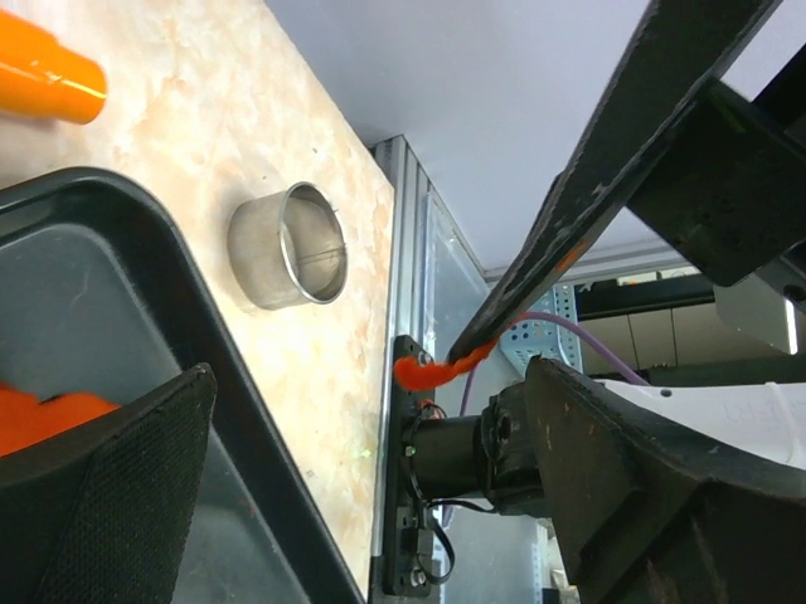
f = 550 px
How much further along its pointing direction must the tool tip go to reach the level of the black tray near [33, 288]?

1.8 inches

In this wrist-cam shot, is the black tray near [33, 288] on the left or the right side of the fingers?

left

